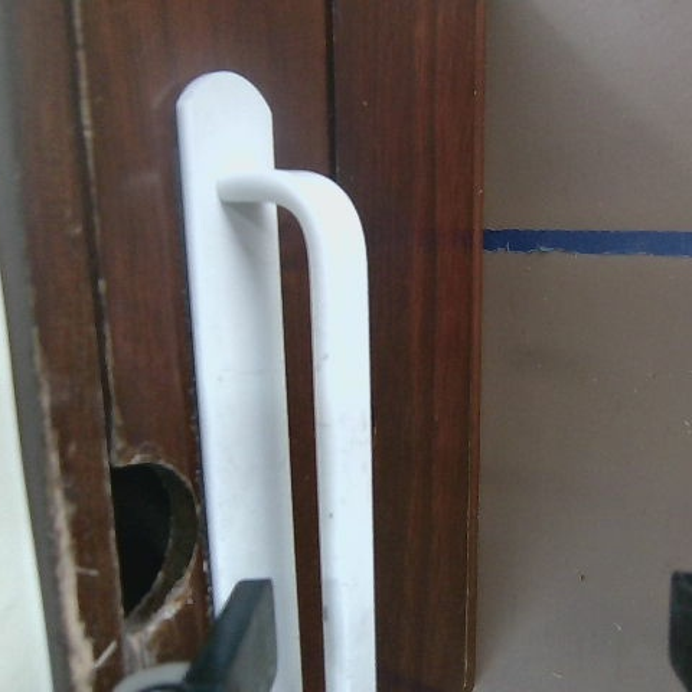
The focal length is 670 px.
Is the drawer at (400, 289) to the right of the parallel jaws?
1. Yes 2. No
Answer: 2. No
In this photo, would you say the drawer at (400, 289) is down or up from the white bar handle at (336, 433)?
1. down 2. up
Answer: 2. up
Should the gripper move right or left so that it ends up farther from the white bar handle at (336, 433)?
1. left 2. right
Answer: 2. right
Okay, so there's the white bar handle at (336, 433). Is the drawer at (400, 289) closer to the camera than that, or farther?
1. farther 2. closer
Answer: 1. farther
